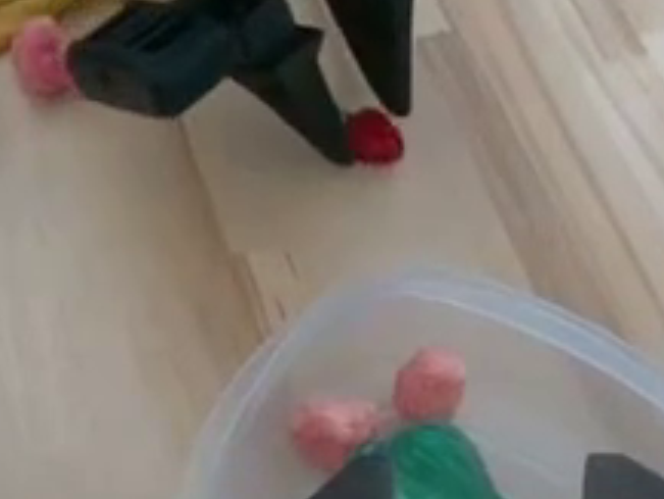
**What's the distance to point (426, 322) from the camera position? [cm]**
~38.2 centimeters

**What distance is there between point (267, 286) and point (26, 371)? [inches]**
~3.6 inches

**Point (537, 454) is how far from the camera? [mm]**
~358 millimeters

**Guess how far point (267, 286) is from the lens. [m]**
~0.379 meters

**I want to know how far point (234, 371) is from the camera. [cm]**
~35.8 centimeters

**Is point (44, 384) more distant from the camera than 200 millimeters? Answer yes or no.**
Yes

